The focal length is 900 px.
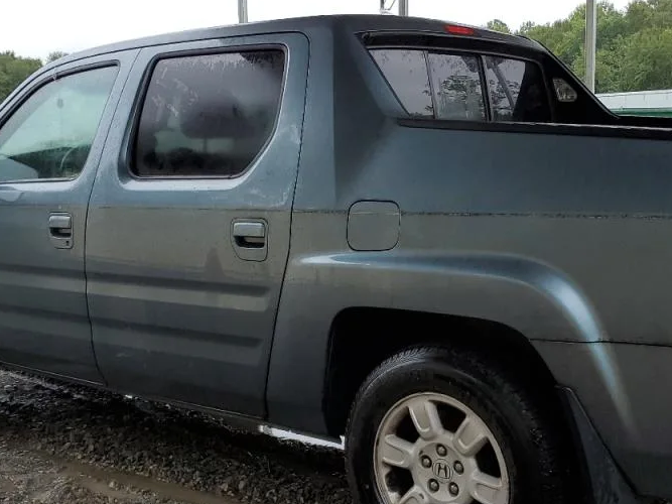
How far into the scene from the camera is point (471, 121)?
9.07ft

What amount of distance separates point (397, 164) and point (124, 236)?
1320 millimetres

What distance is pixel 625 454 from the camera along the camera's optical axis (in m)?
2.50

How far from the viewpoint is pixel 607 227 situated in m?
2.44

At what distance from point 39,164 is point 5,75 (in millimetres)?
76351

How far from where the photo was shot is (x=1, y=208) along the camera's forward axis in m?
4.23

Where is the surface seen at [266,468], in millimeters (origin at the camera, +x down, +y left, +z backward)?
(979, 312, -4077)

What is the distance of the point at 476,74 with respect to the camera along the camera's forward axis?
12.0 feet

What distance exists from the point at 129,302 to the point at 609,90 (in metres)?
12.2

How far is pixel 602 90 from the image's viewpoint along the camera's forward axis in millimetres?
13807

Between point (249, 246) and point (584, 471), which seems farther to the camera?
point (249, 246)

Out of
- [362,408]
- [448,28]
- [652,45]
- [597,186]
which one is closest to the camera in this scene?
[597,186]

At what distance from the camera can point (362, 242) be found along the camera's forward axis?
9.59 feet

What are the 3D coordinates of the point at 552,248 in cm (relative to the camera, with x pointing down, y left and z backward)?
(-1, -61, -252)

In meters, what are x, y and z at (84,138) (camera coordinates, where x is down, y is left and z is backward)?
(-0.49, 1.08, -4.00)

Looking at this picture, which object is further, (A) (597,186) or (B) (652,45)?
(B) (652,45)

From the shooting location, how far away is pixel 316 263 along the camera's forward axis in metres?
3.03

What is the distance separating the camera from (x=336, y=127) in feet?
10.0

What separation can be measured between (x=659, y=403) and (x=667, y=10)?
23399 millimetres

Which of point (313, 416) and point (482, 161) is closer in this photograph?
point (482, 161)

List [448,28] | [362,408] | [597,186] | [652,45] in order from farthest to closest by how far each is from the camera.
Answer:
[652,45] → [448,28] → [362,408] → [597,186]

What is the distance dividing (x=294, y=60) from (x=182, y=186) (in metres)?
0.66

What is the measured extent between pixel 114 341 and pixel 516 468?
187 centimetres
